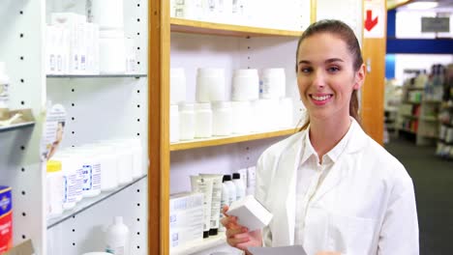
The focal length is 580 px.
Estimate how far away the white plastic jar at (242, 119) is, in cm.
273.8
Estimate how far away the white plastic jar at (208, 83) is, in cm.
265.8
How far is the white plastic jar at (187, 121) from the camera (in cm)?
240.8
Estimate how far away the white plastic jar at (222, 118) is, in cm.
261.3
